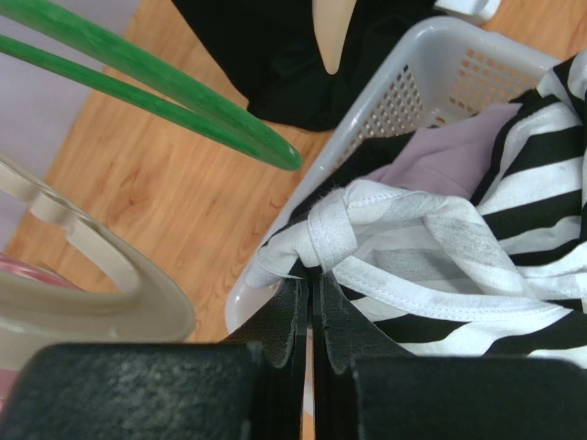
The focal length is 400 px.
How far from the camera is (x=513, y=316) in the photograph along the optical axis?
15.7cm

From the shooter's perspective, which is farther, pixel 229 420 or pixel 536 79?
pixel 536 79

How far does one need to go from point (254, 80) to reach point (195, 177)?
0.145 meters

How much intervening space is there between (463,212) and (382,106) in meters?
0.231

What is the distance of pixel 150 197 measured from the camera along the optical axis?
1.737 feet

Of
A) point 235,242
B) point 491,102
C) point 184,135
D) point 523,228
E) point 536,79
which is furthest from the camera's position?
point 184,135

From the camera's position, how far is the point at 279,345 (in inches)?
2.92

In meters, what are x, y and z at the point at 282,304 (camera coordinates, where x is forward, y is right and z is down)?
(0.100, -0.003, 0.021)

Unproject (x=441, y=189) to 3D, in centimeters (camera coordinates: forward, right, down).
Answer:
(25.6, 9.8, -2.0)

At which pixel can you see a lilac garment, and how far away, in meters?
(450, 151), 0.273 meters

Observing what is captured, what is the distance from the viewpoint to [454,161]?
0.875ft

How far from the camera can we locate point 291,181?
0.474 meters

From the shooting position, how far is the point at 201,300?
0.487 meters

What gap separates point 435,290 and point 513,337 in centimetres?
4.1

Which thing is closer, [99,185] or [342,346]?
[342,346]

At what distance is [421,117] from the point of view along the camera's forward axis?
423 millimetres

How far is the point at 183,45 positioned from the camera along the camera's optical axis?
1.796 ft

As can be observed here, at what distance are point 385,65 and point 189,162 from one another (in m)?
0.282
